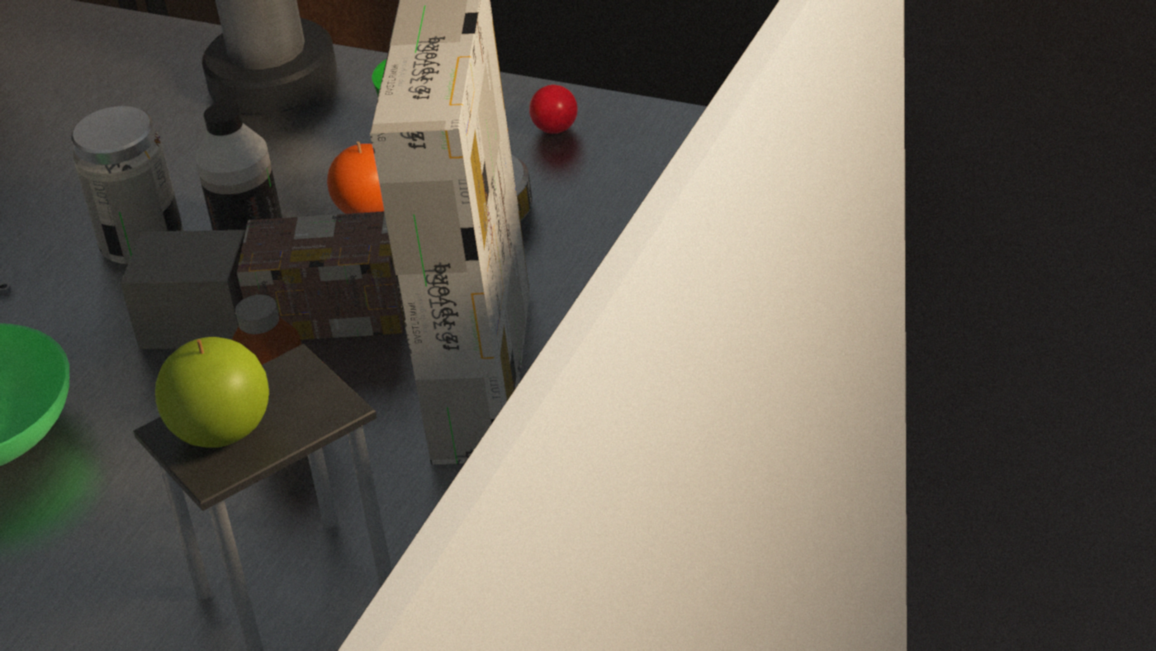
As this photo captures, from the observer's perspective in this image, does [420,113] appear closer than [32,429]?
Yes

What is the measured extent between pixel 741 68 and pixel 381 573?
1.422ft

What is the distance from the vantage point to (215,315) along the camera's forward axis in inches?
70.70

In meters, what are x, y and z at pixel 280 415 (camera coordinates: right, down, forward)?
(-0.197, 0.059, 1.504)

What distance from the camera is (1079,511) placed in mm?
2815

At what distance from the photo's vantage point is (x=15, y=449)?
1.69 meters

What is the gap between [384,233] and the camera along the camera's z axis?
1.79m

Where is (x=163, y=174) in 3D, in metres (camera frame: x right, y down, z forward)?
(-0.344, -0.125, 1.885)

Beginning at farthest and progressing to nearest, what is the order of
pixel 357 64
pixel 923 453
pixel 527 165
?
pixel 923 453 → pixel 357 64 → pixel 527 165

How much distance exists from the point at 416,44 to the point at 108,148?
0.38 meters

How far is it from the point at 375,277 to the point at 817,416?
39.1 centimetres

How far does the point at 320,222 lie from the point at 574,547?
19.37 inches

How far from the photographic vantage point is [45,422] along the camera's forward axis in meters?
1.70

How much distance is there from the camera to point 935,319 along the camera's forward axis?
10.261ft

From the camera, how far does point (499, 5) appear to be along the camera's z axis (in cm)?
322.3

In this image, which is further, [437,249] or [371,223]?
[371,223]

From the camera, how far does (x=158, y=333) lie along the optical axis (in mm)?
1813

